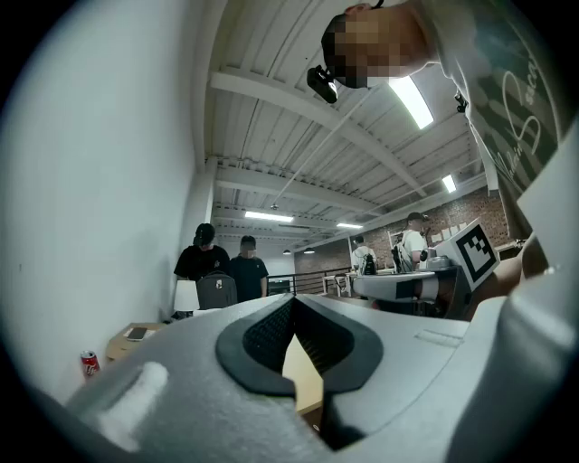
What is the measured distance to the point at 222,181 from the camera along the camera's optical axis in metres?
2.108

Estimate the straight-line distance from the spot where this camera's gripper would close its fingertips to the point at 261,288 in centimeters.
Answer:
176.6

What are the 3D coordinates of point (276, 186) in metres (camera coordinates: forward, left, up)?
(2.551, 0.271, 0.856)

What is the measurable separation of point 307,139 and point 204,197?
170.2cm

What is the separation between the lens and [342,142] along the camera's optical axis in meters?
1.837

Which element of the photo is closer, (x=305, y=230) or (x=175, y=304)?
(x=175, y=304)

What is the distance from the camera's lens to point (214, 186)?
2.142m

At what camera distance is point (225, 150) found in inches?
73.60

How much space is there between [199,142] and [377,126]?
2.359m

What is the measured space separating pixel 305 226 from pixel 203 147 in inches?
154.04

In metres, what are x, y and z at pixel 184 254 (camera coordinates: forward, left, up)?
(1.102, 1.012, -0.224)

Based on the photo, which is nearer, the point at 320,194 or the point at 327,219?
the point at 320,194

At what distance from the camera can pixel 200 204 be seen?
163.3 cm

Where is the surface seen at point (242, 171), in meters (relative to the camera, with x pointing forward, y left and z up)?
(2.302, 0.883, 1.092)

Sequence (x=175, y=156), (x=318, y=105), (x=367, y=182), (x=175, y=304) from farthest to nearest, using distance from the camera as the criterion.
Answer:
1. (x=367, y=182)
2. (x=318, y=105)
3. (x=175, y=156)
4. (x=175, y=304)

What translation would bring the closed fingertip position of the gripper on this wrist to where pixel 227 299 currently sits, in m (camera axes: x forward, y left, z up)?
(0.812, 0.486, -0.470)

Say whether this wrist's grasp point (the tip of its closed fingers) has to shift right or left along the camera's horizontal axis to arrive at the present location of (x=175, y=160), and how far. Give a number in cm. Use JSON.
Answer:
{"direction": "left", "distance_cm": 102.3}

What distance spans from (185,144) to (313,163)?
78.55 inches

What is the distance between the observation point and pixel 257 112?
53.22 inches

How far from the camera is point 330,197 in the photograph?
3.138m

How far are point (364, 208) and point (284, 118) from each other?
3276 mm

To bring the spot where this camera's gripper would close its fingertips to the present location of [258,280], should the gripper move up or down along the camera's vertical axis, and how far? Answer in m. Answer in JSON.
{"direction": "down", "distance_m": 0.584}

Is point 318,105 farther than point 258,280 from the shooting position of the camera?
No

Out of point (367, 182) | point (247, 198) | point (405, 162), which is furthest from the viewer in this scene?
point (247, 198)

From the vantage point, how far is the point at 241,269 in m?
1.617

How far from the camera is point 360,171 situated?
252.2 centimetres

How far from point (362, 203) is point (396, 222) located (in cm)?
170.7
